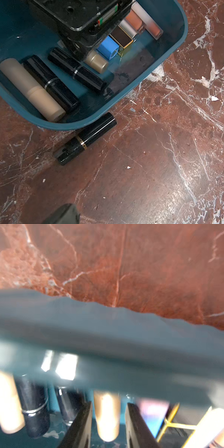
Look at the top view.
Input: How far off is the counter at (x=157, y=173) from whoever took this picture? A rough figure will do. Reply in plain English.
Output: It's about 25 cm away.
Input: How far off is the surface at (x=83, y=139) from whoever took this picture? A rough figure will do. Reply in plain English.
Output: It's about 23 cm away.
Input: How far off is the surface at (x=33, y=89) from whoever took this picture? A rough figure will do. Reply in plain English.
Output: It's about 24 cm away.
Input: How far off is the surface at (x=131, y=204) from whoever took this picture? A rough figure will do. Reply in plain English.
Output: It's about 24 cm away.
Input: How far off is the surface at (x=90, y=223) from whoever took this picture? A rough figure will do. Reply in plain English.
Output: It's about 23 cm away.
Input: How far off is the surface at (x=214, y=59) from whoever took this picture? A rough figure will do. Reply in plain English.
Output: It's about 32 cm away.
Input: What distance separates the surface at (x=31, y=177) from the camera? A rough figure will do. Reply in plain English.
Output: It's roughly 24 cm from the lens.
